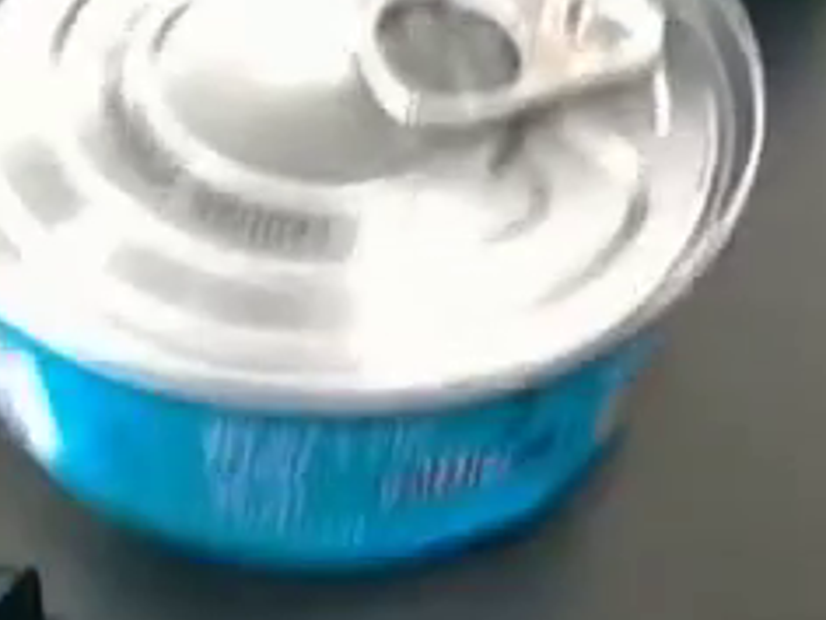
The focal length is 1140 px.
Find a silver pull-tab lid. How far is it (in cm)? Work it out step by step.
Pixel: (572, 22)
Endpoints: (358, 52), (662, 39)
Size in the image = √((662 − 358)² + (52 − 39)²) = 304 px
Physical size ≈ 2.9 cm
Distance = focal length × physical size ÷ size in the image = 1140 × 2.9 ÷ 304 = 10.9 cm
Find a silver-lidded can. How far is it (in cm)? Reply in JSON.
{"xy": [313, 103], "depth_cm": 10.2}
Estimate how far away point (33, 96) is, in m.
0.101
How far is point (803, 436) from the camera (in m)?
0.126
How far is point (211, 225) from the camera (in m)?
0.095
